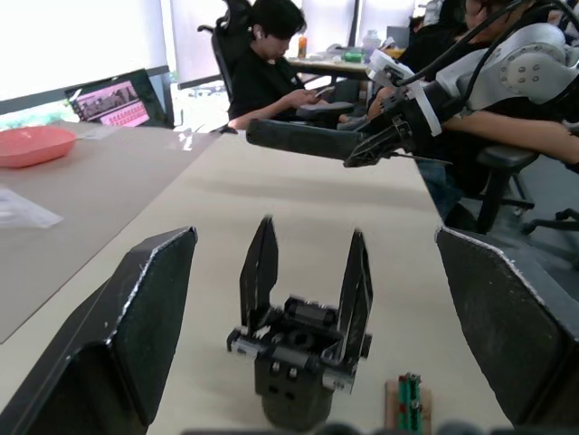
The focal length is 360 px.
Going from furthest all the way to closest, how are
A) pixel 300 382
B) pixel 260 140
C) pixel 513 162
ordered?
1. pixel 513 162
2. pixel 260 140
3. pixel 300 382

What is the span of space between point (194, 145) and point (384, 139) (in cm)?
41.2

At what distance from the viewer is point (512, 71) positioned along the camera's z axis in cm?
35.6

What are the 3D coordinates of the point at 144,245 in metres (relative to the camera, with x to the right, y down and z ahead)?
(-0.033, 0.007, 0.085)

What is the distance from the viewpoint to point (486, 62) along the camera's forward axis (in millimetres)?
375

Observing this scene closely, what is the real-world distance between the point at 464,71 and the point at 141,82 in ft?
3.191

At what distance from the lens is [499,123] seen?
88.6 centimetres

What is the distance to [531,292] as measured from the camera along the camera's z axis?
0.065 meters

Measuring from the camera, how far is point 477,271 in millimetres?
80

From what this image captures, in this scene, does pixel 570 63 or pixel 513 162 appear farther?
pixel 513 162

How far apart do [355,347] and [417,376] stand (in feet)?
0.273

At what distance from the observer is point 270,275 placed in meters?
0.210

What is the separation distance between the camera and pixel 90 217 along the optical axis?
44.0 cm

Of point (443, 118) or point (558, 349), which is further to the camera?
point (443, 118)

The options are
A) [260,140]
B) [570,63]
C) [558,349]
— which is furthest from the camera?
[260,140]

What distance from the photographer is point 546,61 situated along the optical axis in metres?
0.337

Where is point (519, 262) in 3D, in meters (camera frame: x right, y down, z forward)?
(0.047, 0.009, 0.071)

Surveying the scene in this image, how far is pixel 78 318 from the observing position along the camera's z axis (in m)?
0.063

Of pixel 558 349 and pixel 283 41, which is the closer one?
pixel 558 349

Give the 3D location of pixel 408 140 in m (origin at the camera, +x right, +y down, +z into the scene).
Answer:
(0.137, -0.085, 0.399)

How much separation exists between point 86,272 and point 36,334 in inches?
3.15

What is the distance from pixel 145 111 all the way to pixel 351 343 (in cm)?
105.1
